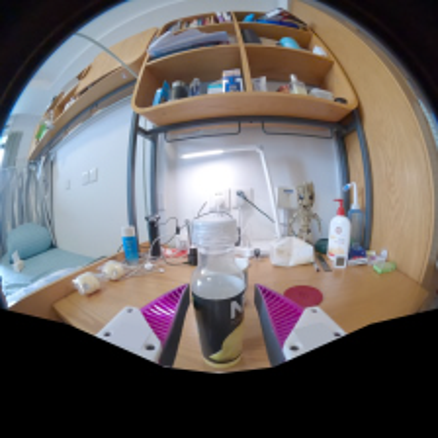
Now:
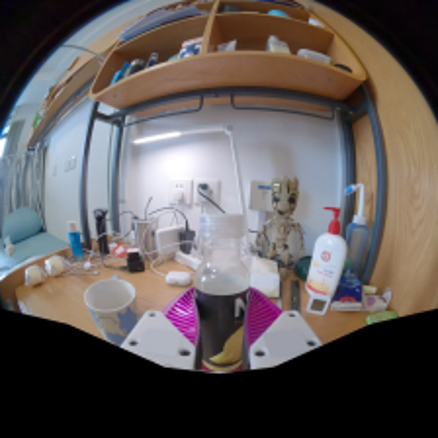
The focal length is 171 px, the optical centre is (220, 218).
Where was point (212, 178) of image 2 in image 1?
[246, 187]
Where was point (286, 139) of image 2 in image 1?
[298, 154]
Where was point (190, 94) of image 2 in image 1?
[230, 119]
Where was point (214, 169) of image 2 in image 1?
[247, 179]
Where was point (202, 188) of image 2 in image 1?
[238, 195]
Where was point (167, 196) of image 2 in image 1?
[208, 203]
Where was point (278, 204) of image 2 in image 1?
[303, 201]
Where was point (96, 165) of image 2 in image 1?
hidden
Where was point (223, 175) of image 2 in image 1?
[255, 183]
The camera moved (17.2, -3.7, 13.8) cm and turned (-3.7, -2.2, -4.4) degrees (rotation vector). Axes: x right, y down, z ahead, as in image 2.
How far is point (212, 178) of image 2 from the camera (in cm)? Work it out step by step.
In image 1: (246, 187)
Lens distortion: small
With the camera's turn undone = (246, 187) rotated by (3.7, 2.2, 4.4) degrees = (256, 178)
Disparity in x = 256 − 212 = 44 px
Pixels from centre = 256 − 220 = 36 px
Depth = (focal length × move right − pixels from centre × move ahead) / disparity = (171 × 17.2 − 36 × 13.8) / 44 = (2941.2 − 496.8) / 44 = 2444.4 / 44 = 55.6 cm
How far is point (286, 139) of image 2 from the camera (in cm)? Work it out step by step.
In image 1: (298, 154)
Lens distortion: too large to triangulate
Depth by eye ≈ 48.3 cm
